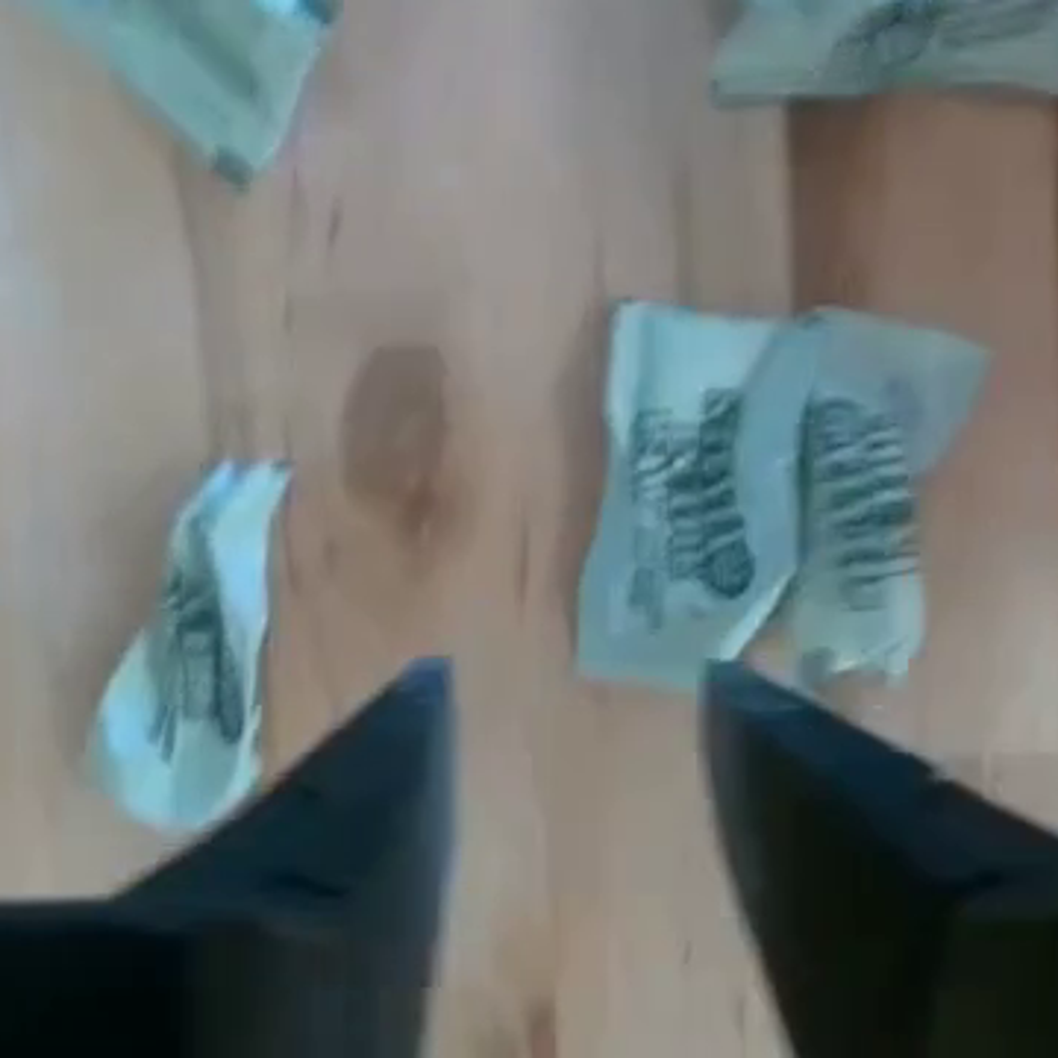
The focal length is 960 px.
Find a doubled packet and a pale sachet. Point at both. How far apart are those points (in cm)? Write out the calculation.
Doubled packet: pixel (213, 57), depth: about 14.6 cm
Pale sachet: pixel (174, 759), depth: about 15.5 cm
Difference across the image: about 11.0 cm
Depth difference = 15.5 - 14.6 = 0.9 cm
Straight-line distance = sqrt(difference across the image^2 + depth difference^2) = sqrt(11.0^2 + 0.9^2) = 11.0 cm
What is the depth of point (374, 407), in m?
0.155
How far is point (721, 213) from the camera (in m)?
0.154
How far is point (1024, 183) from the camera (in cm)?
15.4
